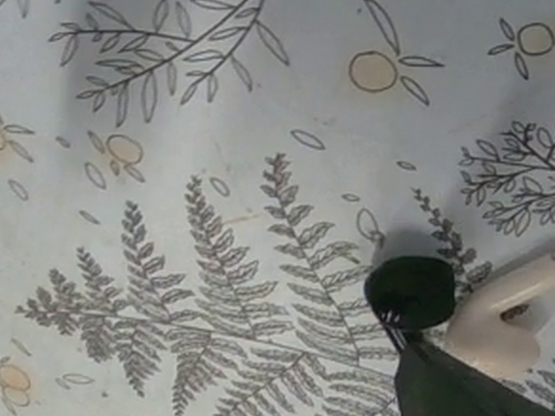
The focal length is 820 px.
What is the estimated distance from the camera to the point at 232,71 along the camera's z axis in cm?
16.0

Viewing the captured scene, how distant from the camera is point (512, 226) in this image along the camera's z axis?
16.4 centimetres

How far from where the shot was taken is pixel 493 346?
178 millimetres

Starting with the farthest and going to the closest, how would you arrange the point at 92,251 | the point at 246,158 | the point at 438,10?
the point at 92,251 > the point at 246,158 > the point at 438,10

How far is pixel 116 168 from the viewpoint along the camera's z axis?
17.9 centimetres

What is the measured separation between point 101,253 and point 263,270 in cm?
4.0

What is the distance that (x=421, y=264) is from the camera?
0.168 meters

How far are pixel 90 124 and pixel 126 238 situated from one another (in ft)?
0.097

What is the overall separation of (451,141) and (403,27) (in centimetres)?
2.4

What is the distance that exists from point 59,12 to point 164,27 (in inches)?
0.87

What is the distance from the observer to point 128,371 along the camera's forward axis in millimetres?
214

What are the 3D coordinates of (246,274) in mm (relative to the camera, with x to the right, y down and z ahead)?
(-8, 15, 186)

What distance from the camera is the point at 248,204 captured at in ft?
0.578

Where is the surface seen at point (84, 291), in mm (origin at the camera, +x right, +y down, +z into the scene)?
(-49, 21, 202)

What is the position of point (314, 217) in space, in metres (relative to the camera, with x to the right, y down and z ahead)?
(0.007, 0.002, 0.174)

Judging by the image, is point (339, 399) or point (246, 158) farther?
point (339, 399)

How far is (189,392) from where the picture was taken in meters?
0.212

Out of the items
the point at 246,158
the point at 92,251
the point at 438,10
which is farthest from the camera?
the point at 92,251

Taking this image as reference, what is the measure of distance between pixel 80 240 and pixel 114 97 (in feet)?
0.134

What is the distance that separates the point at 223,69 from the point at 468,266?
0.063 meters

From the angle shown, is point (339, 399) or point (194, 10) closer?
point (194, 10)

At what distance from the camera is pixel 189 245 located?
186 mm
